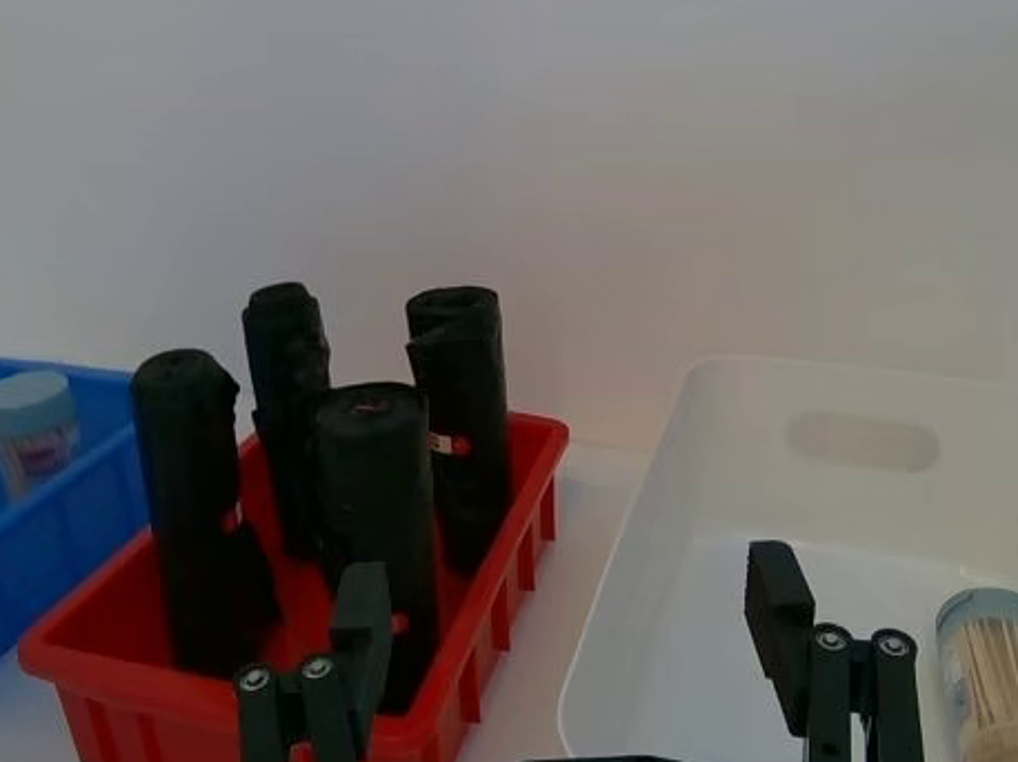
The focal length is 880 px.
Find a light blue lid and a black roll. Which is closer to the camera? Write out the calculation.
Light blue lid: at (21, 405), depth ≈ 51.0 cm
Black roll: at (454, 323), depth ≈ 42.7 cm
Comparison: 42.7 < 51.0
Closer: black roll
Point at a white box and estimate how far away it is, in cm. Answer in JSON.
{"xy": [914, 489], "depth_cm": 48.2}
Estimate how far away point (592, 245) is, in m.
0.57
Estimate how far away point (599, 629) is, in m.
0.31
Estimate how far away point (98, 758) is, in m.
0.36
